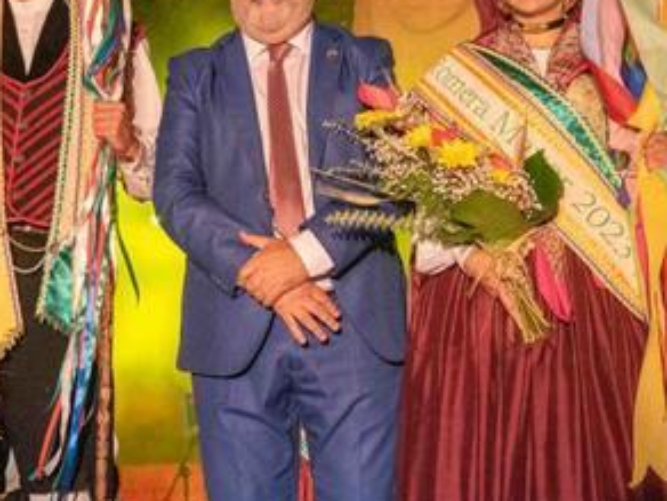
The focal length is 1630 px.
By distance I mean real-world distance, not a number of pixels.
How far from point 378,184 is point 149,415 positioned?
44.9 feet

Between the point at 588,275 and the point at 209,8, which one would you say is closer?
the point at 588,275

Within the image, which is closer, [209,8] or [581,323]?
[581,323]

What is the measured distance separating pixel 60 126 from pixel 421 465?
1472mm

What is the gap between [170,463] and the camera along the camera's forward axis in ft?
57.5

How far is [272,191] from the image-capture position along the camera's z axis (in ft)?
15.3

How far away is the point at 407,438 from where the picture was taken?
4.44 m

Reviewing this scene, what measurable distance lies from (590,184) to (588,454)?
75cm

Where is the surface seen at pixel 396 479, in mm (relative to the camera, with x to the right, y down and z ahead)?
(171, 626, 4497)

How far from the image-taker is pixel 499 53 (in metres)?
4.66

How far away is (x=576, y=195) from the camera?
14.7 ft

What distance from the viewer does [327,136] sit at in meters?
4.67

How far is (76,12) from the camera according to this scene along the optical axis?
494 centimetres

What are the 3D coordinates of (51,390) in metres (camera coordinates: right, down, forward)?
(-0.81, 0.40, 4.61)

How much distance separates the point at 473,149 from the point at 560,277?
17.0 inches

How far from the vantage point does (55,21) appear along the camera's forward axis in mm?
4931

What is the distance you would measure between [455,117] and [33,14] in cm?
137

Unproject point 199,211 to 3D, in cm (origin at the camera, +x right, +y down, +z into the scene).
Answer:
(-38, -11, 455)

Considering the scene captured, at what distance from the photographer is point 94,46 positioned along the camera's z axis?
15.6 feet

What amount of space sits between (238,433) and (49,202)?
2.94ft
